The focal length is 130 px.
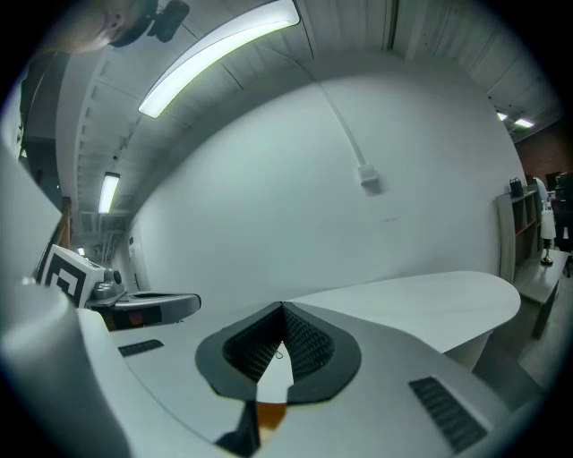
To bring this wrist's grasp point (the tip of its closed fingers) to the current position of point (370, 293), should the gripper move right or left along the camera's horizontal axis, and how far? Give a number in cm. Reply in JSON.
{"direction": "right", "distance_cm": 41.9}

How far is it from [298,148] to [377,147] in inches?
18.60

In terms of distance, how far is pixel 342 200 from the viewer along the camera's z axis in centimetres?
69.5

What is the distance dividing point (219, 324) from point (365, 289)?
4.089 ft

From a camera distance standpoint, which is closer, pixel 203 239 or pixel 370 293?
pixel 370 293

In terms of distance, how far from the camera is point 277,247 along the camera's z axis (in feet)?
2.731

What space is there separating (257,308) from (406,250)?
1.020m

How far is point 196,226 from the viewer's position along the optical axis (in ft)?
3.509

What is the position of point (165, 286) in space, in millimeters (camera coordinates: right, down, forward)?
(-1581, 666, 1384)

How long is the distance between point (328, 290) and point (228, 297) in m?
0.769

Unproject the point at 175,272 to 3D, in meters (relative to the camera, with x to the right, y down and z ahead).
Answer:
(-1.230, 0.403, 1.250)

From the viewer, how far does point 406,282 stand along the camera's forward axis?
51.8 centimetres

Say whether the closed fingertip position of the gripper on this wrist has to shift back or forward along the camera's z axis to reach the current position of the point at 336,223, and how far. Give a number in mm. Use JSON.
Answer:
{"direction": "forward", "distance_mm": 607}

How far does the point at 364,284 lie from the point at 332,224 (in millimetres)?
381

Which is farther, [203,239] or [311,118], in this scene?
[203,239]

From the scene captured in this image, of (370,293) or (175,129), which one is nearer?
(370,293)

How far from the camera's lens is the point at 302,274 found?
790 mm

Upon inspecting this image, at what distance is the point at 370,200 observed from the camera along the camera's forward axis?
2.116 feet

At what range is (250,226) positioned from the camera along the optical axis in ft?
2.914

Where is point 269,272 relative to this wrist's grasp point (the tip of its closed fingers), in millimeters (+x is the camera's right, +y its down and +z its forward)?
(-93, 181, 754)

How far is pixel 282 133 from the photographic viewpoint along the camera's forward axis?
77.8 centimetres

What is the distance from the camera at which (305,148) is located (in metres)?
0.740

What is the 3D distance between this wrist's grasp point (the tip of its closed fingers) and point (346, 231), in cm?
69.0

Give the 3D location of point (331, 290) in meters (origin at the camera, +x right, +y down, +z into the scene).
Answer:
(0.273, 0.310, 0.725)

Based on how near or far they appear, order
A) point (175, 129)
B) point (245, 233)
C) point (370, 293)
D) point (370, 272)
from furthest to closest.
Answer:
point (175, 129) > point (245, 233) > point (370, 272) > point (370, 293)

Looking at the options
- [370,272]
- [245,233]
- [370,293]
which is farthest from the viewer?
[245,233]

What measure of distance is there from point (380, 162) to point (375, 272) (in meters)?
0.617
